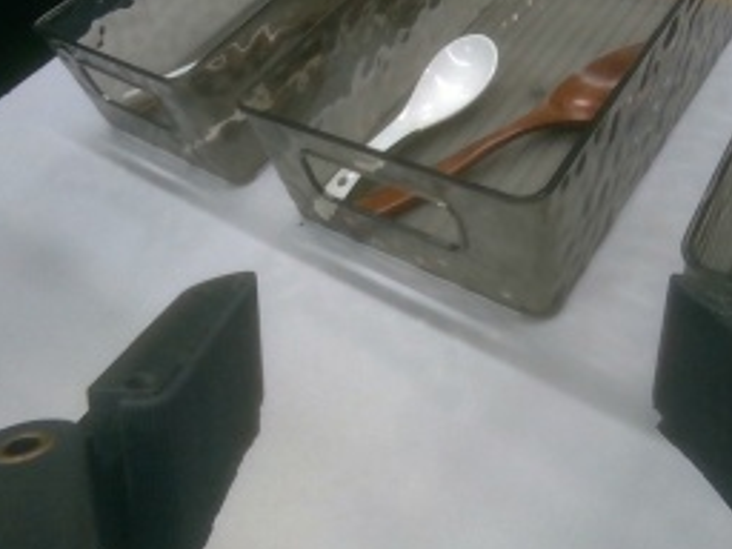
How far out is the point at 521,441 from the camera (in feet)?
0.757

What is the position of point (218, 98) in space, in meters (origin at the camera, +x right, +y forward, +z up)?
(-0.075, 0.324, 0.091)

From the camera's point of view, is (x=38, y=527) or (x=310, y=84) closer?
(x=38, y=527)

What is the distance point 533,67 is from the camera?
0.350 metres

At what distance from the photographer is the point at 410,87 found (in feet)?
1.212

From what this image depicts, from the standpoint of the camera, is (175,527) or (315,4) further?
(315,4)

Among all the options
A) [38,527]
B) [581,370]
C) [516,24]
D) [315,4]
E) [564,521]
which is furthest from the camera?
[516,24]

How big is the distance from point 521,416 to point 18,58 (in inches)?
26.69

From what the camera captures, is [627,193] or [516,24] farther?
[516,24]

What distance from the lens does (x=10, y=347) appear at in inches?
13.39

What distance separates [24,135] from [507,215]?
403 mm

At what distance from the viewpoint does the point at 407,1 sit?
34.1 centimetres

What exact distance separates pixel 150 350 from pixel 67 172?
39.6 cm

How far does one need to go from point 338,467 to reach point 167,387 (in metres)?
0.190

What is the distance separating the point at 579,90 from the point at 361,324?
0.512 ft

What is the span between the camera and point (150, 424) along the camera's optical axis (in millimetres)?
66

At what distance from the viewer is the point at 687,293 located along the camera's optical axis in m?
0.086

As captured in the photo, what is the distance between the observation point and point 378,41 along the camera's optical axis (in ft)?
1.099

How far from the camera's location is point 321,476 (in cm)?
24.6

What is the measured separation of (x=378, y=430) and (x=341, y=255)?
3.75 inches

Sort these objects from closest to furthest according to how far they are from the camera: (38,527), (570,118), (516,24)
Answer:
(38,527) < (570,118) < (516,24)

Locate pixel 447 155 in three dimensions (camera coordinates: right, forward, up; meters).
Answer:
(0.044, 0.326, 0.063)

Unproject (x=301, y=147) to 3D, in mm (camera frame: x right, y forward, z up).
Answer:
(-27, 268, 55)
